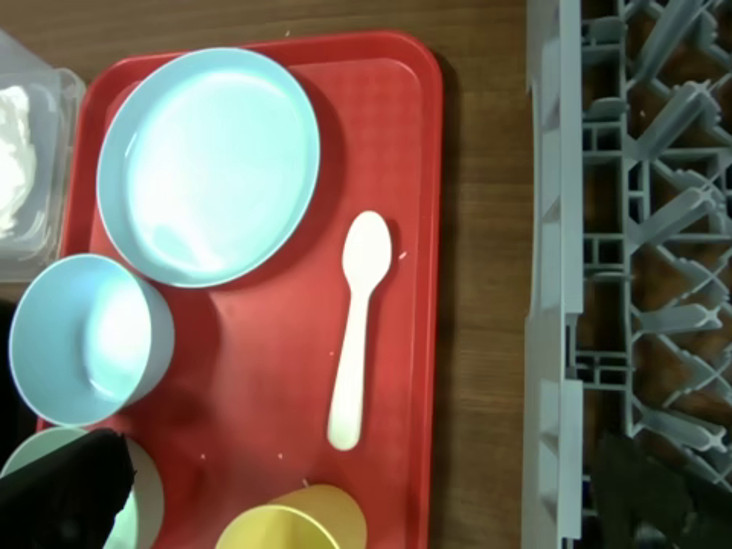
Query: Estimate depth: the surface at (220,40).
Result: Roughly 0.404 m from the viewpoint.
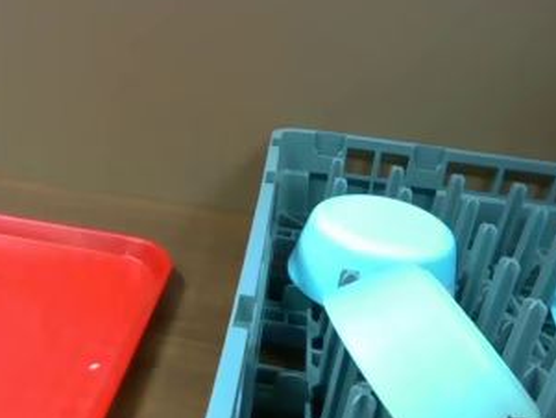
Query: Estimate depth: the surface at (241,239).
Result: Roughly 0.581 m from the viewpoint.
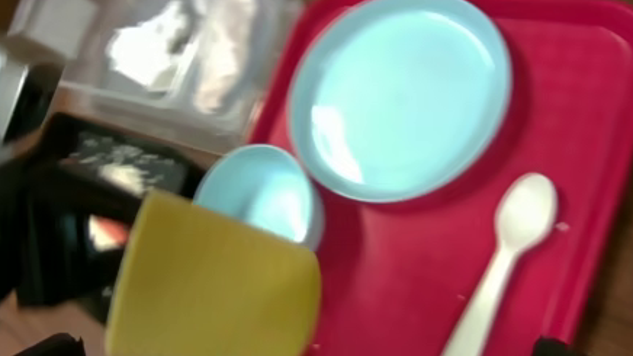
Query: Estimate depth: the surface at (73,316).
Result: Roughly 0.523 m from the viewpoint.
